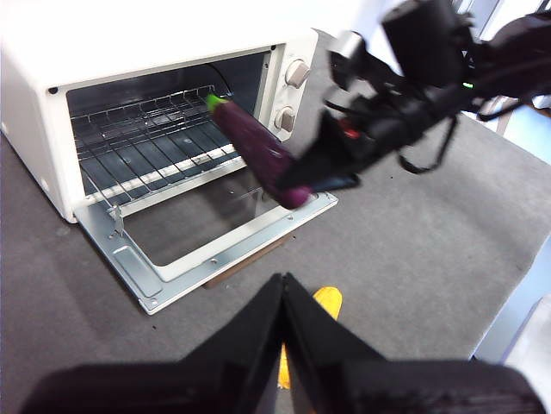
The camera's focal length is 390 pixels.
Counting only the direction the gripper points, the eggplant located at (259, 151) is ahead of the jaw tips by 28.7 cm.
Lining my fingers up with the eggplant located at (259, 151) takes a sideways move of 2.4 cm left.
